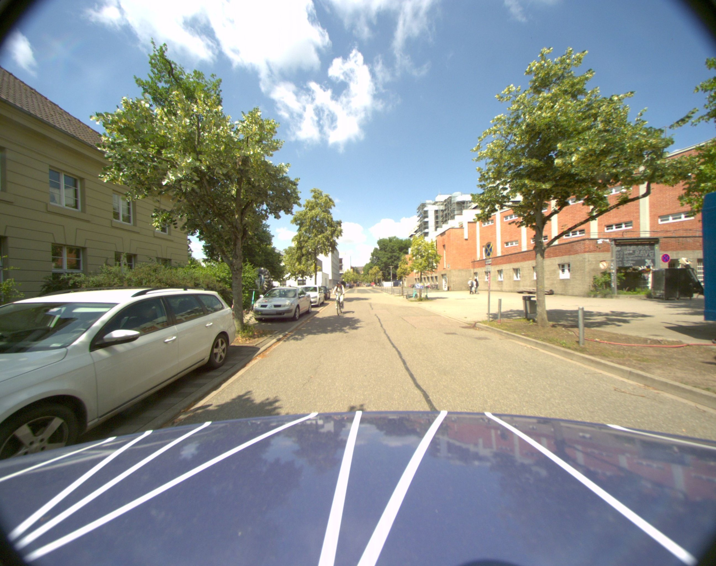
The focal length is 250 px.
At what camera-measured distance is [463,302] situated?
65.4ft

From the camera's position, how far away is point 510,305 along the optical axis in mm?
16279

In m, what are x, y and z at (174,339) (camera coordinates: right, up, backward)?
(-2.59, -0.75, -3.51)

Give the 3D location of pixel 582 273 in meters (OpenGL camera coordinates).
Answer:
(16.12, 0.91, -18.15)

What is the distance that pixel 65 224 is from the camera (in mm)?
10664

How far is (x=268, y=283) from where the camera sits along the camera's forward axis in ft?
80.1

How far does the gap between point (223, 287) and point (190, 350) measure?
11.0 metres

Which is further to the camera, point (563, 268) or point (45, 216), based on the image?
point (563, 268)

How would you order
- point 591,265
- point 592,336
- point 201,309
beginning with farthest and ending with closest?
point 591,265, point 592,336, point 201,309

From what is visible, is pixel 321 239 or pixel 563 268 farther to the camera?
pixel 563 268

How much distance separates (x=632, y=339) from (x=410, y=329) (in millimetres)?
5916

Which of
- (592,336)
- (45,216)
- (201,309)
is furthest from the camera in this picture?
(45,216)

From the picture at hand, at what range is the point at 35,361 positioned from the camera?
2287 mm

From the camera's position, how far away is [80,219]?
36.6ft

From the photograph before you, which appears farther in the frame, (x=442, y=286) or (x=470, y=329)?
(x=442, y=286)

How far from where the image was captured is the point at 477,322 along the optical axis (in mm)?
10744

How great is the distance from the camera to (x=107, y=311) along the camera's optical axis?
301cm

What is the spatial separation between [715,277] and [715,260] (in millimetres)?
340

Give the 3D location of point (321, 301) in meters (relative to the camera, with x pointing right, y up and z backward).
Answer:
(-2.59, -1.09, -17.04)

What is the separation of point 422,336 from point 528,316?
13.9 feet

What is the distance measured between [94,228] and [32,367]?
1402 centimetres

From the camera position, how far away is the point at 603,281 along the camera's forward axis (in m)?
16.8

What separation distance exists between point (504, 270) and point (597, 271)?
10058 mm
